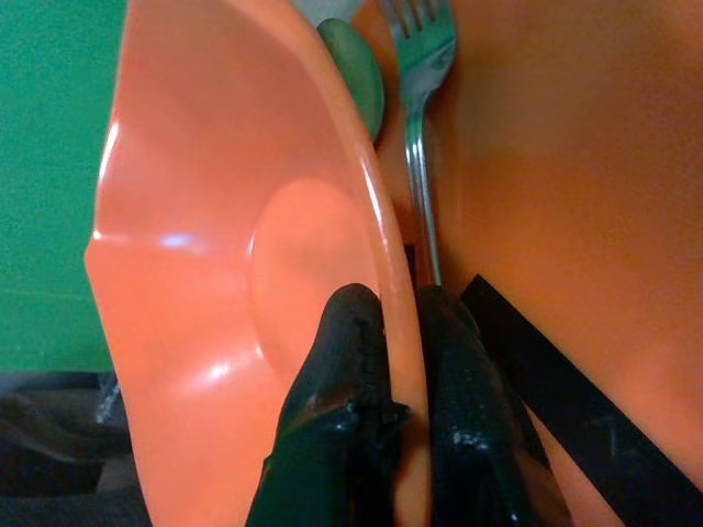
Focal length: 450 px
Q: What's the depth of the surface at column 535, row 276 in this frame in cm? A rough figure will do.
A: About 11cm.
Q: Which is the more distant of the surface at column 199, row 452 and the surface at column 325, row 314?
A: The surface at column 199, row 452.
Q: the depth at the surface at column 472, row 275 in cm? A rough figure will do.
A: About 13cm.
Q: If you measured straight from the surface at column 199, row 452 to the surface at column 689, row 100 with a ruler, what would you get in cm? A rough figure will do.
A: About 19cm.
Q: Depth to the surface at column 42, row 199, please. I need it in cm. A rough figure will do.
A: About 28cm.
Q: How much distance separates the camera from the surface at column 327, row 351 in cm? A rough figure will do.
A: About 7cm.
